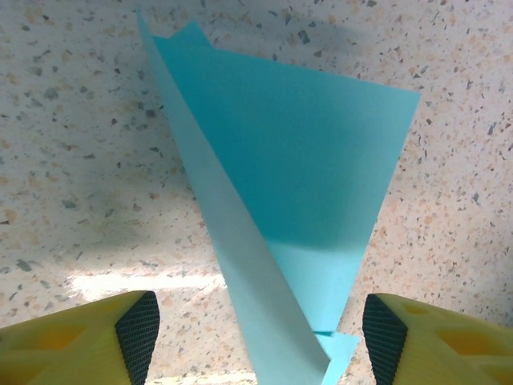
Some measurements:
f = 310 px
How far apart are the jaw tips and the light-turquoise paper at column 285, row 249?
2.5 cm
